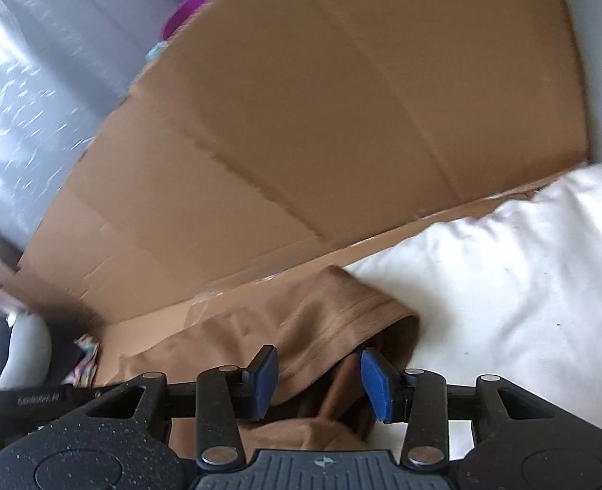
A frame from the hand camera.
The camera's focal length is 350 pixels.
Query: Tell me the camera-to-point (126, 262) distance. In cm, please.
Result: Roughly 42.4 centimeters from the viewpoint.
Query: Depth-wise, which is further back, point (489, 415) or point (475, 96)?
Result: Point (475, 96) is more distant.
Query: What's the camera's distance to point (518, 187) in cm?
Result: 21.0 centimeters or so.
